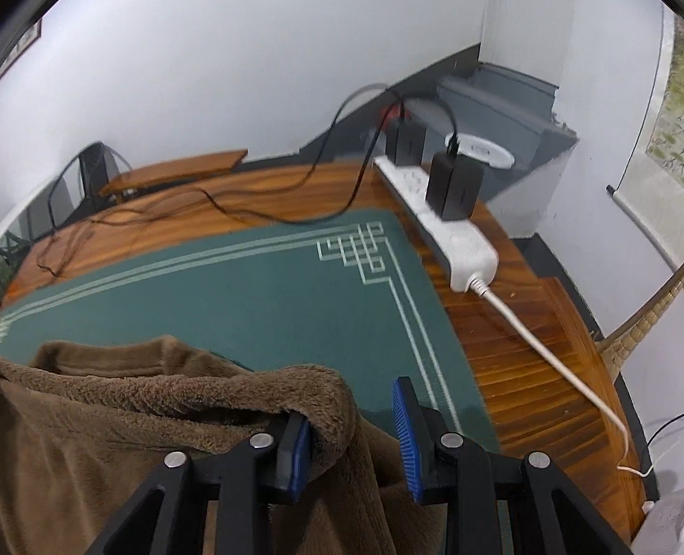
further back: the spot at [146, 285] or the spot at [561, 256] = the spot at [561, 256]
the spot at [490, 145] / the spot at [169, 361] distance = 1.296 m
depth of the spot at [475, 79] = 1.406 m
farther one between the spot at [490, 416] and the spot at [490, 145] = the spot at [490, 145]
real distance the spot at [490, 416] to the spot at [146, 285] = 0.367 m
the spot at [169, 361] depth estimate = 0.187 m
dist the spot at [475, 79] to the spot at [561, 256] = 1.256 m
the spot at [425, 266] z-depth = 0.292 m
